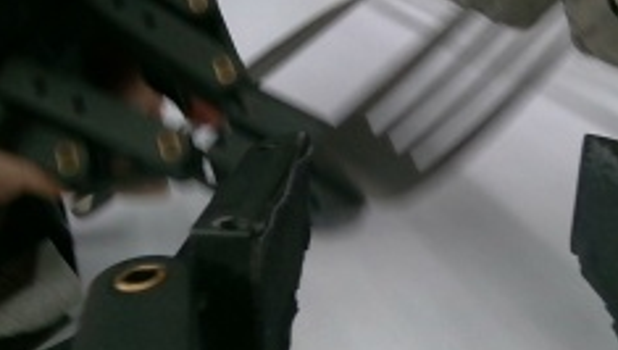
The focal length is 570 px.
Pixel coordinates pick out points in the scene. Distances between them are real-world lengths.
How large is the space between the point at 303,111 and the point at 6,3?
0.077 meters

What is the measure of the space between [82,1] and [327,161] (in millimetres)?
75

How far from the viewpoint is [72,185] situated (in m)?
0.141

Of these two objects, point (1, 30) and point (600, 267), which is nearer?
point (600, 267)

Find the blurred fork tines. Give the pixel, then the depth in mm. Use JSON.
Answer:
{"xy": [448, 114], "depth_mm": 272}

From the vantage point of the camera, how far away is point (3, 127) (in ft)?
0.457

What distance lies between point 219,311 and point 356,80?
26.7 cm

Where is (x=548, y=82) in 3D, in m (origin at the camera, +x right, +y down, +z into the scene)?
(0.111, -0.043, 0.252)

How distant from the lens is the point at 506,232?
21.6 cm

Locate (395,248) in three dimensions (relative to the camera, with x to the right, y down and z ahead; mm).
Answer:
(37, 31, 240)

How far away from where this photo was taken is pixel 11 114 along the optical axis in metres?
0.141

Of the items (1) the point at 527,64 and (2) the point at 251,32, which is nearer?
(1) the point at 527,64

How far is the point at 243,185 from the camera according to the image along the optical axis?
8.3 cm

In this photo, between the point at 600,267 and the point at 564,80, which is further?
the point at 564,80

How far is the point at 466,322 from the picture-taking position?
20.3 centimetres

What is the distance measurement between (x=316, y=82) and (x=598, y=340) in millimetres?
220

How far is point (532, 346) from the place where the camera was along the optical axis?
18.6 cm

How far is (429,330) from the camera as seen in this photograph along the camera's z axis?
0.686 feet
